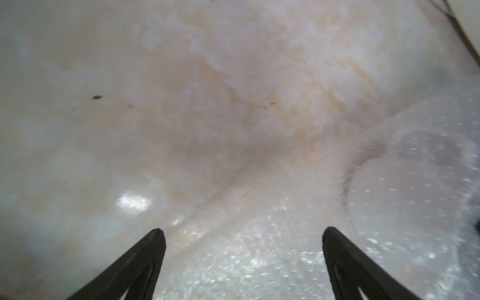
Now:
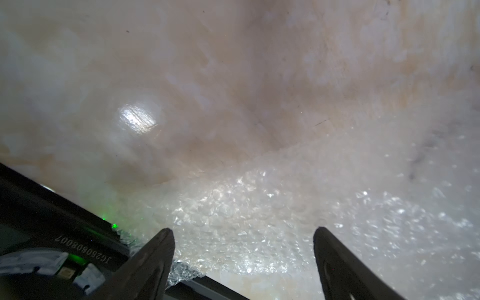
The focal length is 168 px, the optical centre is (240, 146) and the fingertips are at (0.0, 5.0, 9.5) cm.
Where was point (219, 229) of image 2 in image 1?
out of view
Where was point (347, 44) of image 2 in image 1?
[246, 139]
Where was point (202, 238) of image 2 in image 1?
out of view
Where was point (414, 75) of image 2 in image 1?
[307, 140]
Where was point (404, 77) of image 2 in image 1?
[300, 143]
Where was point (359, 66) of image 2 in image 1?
[261, 148]
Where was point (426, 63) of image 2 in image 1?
[312, 130]
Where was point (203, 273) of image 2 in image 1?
out of view
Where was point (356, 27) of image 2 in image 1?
[249, 128]
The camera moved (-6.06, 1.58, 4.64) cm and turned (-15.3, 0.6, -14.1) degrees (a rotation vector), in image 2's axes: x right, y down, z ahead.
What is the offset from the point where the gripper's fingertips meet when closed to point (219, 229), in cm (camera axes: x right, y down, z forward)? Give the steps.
Match in image 1: out of view, so can't triangulate
Depth: about 13.7 cm
Right of the camera: about -1.7 cm
Down from the camera: about 6.4 cm
Offset = (right, down, depth) - fingertips = (-1.7, 6.4, 13.7) - (0.0, 5.0, 9.5) = (-1.7, 1.4, 4.2) cm
Between the fingers? no
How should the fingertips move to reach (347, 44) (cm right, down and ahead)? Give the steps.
Match in image 1: (246, 139)
Lens distortion: small
Corrected for the turn = (246, 139) rotated by (15.3, -0.6, 14.1) degrees = (252, 94)
Disparity in x = 252 - 347 = -95 px
Pixels from centre = 252 - 240 = 12 px
Depth = (focal length * move right - pixels from centre * move ahead) / disparity = (168 * (-6.06) - 12 * 4.64) / (-95) = (-1018.08 - 55.68) / (-95) = -1073.76 / (-95) = 11.3 cm
Right of the camera: about 7.2 cm
Down from the camera: about -6.4 cm
Offset = (right, down, depth) - fingertips = (7.2, -6.4, 11.3) - (0.0, 5.0, 9.5) = (7.2, -11.4, 1.8) cm
Between the fingers? no
